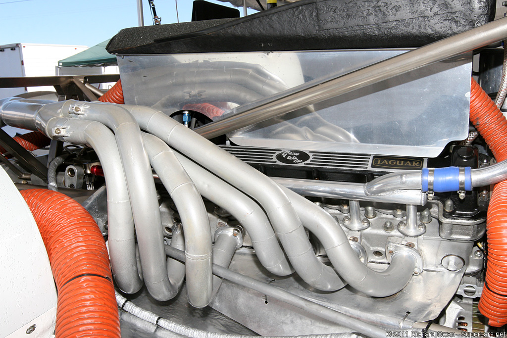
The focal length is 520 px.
Q: From the camera's point of view, is the black zip tie at pixel (85, 275) more than 30 inches away?
A: Yes.
Q: what depth is the stainless steel tubing at pixel (249, 187) at
(in inches) Answer in a sentence.
A: It's roughly 40.3 inches from the lens.
Q: distance camera the aluminum body panel at pixel (323, 123)
(in inches) Tell me briefly.
A: Somewhere near 44.7 inches.
Q: Point (403, 146) — depth (inches)? Answer in a sentence.
A: I'd say 43.2 inches.
